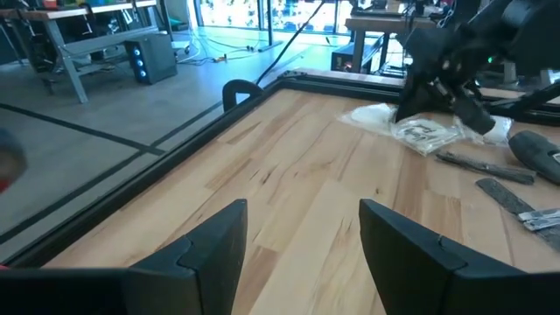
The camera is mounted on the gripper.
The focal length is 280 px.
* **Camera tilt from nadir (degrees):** 57
